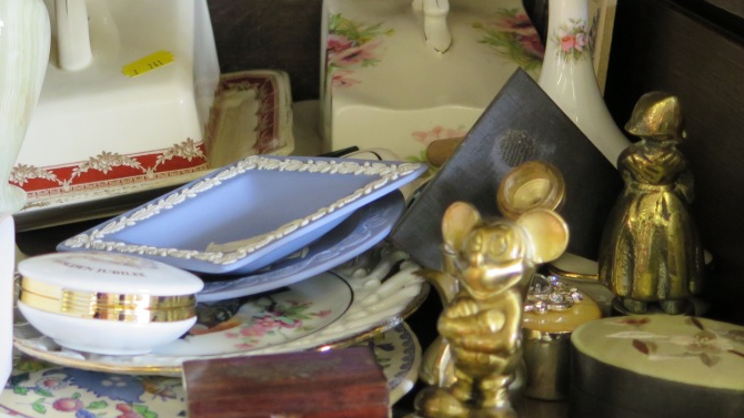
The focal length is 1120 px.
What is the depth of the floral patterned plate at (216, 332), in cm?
66.3
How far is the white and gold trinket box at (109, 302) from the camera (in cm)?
58.5
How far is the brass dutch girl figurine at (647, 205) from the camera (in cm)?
65.7
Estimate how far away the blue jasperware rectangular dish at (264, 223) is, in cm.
74.5
